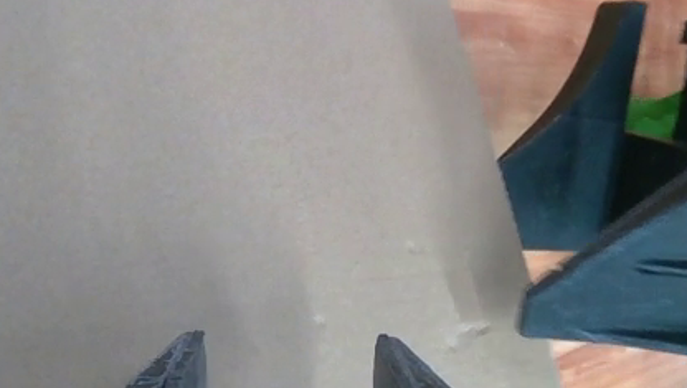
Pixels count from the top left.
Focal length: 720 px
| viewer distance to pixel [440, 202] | 24.3 cm |
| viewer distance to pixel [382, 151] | 23.4 cm |
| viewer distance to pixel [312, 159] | 21.5 cm |
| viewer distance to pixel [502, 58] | 40.6 cm |
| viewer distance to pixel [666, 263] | 20.3 cm |
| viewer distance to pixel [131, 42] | 18.8 cm |
